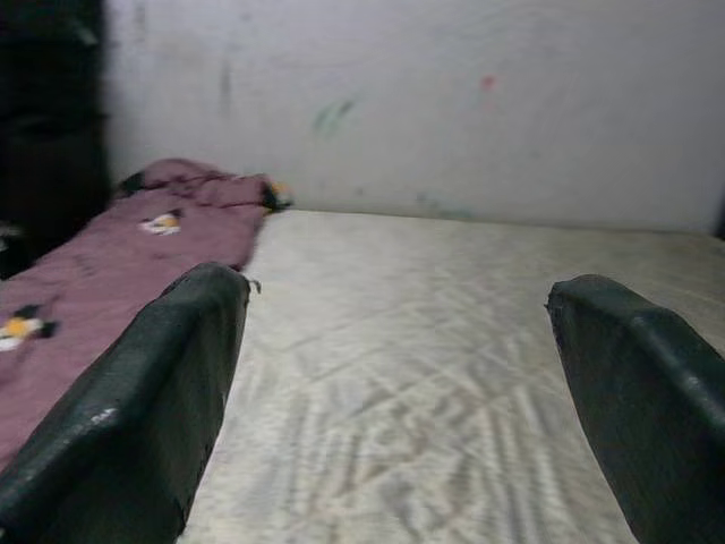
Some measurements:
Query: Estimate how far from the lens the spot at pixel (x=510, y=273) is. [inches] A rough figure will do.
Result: 42
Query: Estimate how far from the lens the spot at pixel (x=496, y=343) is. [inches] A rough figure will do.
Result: 32
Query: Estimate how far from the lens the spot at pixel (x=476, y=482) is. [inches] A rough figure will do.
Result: 22
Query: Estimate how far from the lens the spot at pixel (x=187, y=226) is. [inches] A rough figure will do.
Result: 45
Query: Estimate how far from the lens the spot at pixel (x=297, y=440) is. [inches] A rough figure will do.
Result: 24
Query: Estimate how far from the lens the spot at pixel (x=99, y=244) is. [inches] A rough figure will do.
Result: 41
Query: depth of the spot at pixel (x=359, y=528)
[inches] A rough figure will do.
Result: 19
